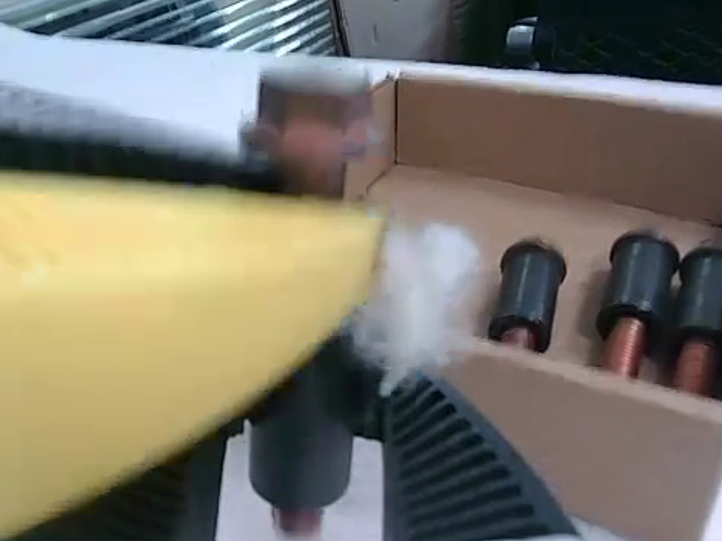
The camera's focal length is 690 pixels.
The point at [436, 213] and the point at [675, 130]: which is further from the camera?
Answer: the point at [436, 213]
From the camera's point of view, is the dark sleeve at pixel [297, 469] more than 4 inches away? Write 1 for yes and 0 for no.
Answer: 1
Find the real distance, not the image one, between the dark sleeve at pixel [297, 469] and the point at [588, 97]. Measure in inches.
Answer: approximately 7.6 inches
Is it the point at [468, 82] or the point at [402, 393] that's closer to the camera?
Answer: the point at [402, 393]
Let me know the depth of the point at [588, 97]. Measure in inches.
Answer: approximately 10.1 inches
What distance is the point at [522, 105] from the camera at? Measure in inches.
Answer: approximately 10.7 inches
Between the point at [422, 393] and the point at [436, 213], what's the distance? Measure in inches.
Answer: approximately 6.9 inches
